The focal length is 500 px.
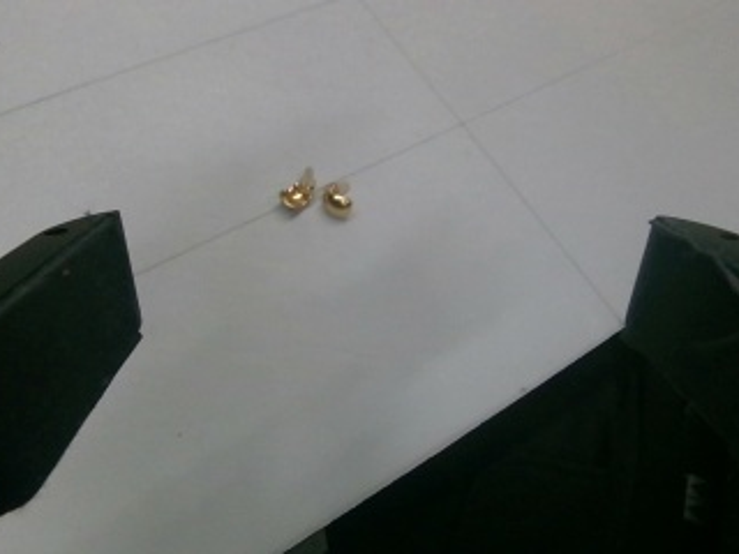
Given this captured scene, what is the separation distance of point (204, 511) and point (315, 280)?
84 millimetres

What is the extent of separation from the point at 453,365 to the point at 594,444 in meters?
0.106

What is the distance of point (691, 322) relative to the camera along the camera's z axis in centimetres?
7.5

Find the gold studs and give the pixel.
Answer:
(342, 204)

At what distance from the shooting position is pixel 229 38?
0.744ft

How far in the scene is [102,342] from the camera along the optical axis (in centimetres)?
7.8

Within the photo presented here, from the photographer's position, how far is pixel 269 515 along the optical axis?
15.2cm

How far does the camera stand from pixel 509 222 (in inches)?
8.06

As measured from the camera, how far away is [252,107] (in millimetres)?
213

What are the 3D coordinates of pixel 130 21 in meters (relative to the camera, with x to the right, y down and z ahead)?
(-0.110, -0.117, 0.224)

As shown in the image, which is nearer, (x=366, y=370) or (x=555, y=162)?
(x=366, y=370)

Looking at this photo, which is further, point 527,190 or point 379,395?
point 527,190

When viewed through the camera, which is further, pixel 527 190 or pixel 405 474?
pixel 527 190

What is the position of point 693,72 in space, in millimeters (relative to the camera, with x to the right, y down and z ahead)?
(159, -100, 251)

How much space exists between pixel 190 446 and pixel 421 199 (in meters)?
0.125

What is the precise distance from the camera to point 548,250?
0.662 feet

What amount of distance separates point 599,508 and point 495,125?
0.177 meters

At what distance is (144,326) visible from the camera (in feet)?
0.556
